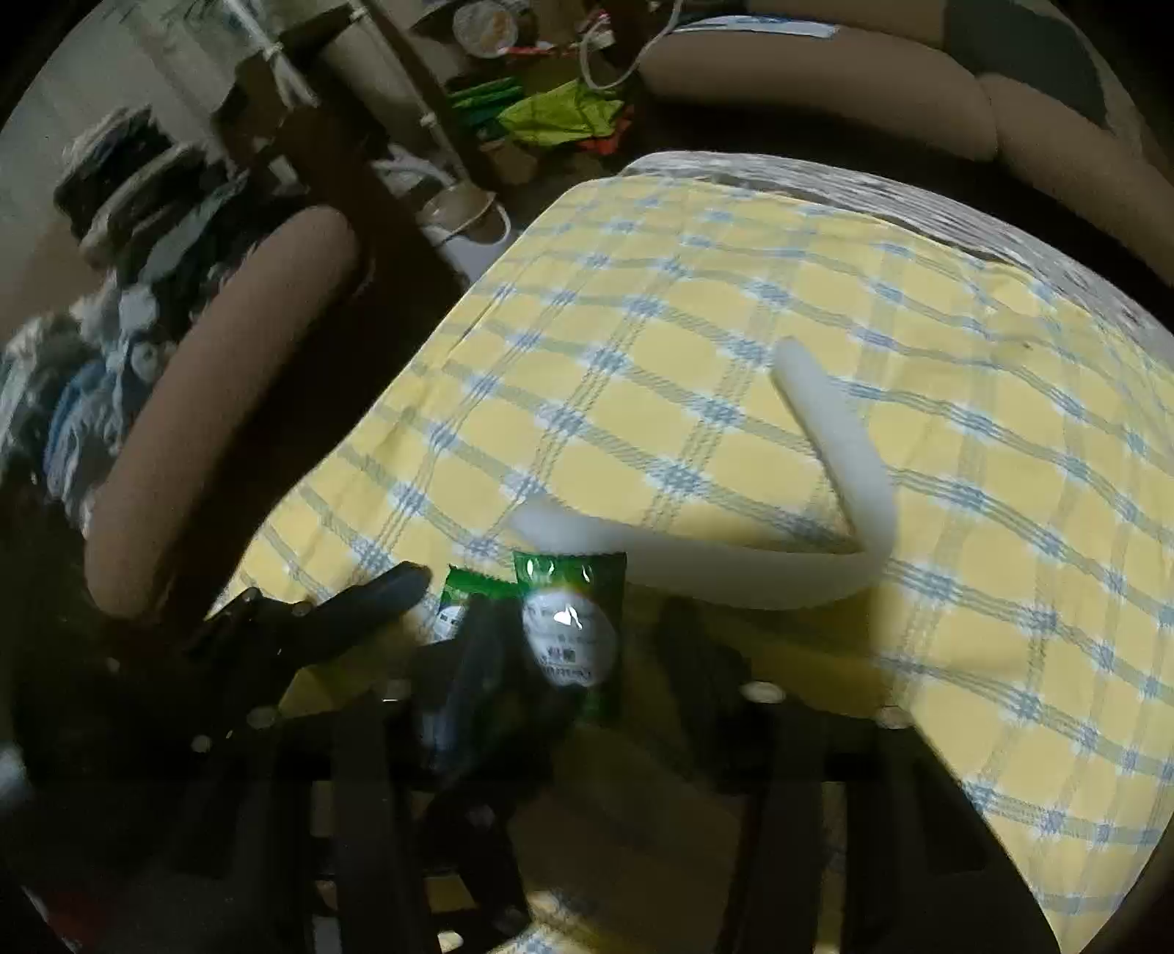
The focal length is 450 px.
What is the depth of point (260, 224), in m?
0.493
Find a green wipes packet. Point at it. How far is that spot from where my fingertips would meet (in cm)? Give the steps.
Where the fingertips would meet: at (579, 612), depth ≈ 12.9 cm
Green wipes packet: at (572, 597), depth ≈ 12.4 cm
Forward = object depth - fingertip depth = 12.4 - 12.9 = -0.5 cm
Right of the fingertips ≈ -0.2 cm
Down from the fingertips ≈ -0.6 cm
Distance = √(forward² + right² + down²) = √((-0.5)² + (-0.2)² + (-0.6)²) = 0.8 cm
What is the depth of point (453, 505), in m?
0.165
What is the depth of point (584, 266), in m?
0.209
